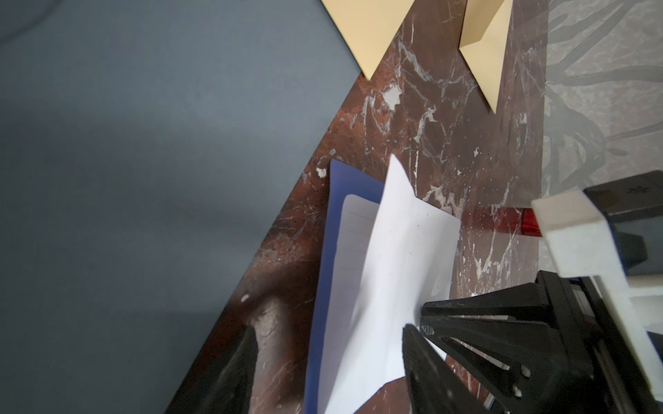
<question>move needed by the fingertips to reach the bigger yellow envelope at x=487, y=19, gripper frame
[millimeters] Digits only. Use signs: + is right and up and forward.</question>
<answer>[+141, +134, +195]</answer>
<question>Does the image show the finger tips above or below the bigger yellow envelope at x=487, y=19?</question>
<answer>below</answer>
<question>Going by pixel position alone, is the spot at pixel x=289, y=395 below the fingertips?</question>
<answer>yes</answer>
